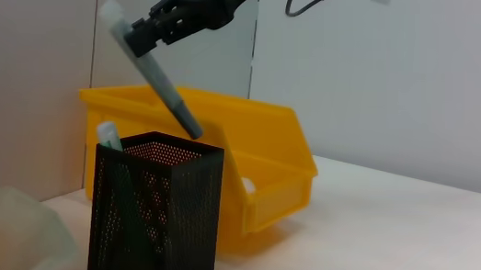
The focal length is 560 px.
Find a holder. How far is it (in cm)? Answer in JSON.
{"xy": [155, 216], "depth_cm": 38.9}
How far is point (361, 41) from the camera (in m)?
0.878
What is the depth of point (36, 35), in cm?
55.2
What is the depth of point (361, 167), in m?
0.852
